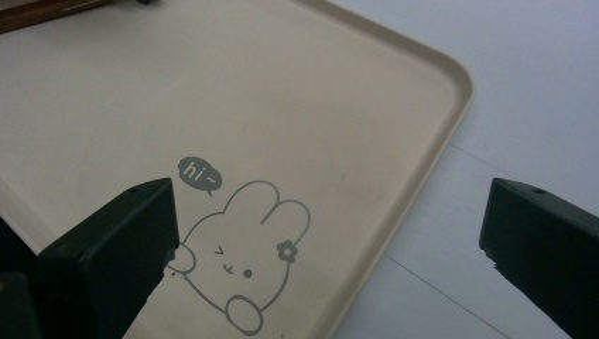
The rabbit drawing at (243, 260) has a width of 2.4 inches.
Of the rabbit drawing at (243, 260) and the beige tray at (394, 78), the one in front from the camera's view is the rabbit drawing.
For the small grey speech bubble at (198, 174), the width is 0.8 inches.
